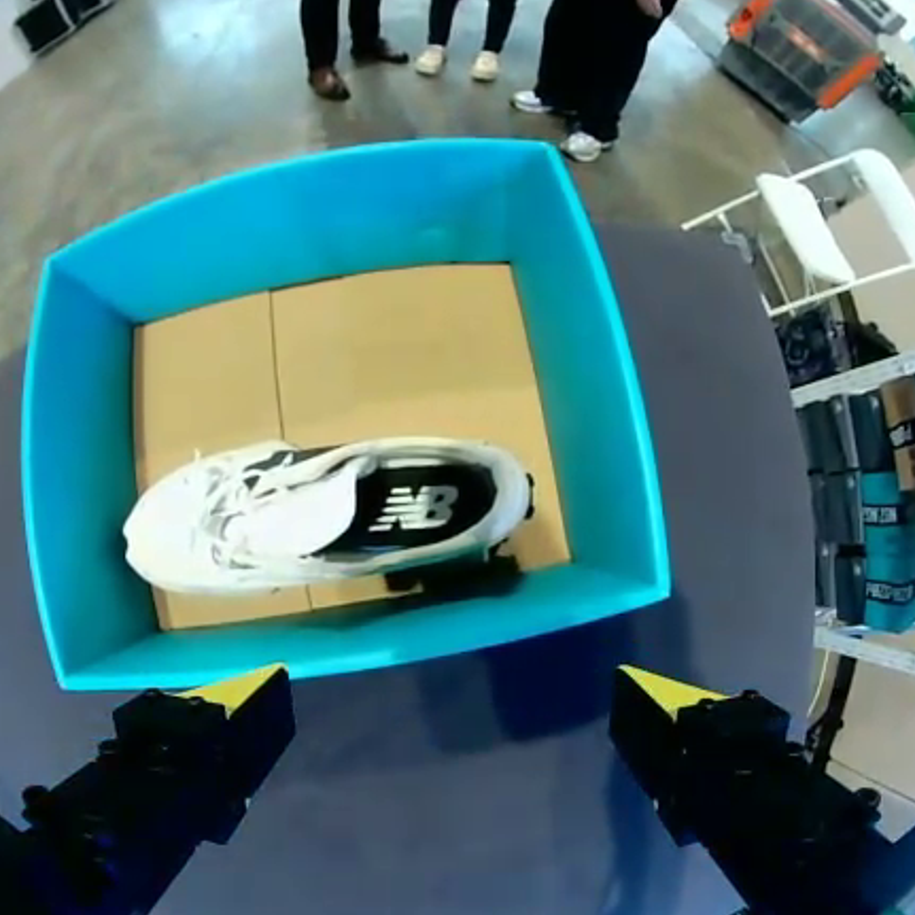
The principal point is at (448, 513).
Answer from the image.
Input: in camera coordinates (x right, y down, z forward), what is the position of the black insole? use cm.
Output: (-2.7, -0.2, 29.5)
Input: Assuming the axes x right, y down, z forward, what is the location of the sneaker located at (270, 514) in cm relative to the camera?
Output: (-10.3, 0.2, 23.7)
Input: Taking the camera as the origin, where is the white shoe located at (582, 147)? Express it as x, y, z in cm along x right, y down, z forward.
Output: (45.4, -129.0, 114.5)
